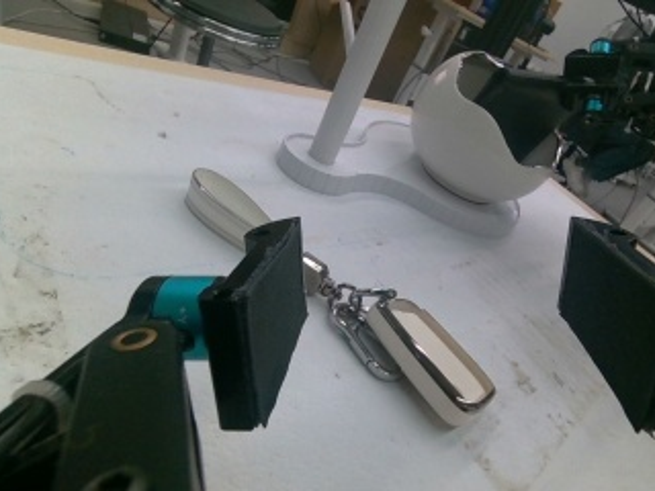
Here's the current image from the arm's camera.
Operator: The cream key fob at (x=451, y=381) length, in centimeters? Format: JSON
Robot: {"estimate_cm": 6.6}
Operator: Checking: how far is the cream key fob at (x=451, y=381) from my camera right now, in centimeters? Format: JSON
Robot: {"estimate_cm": 19.2}
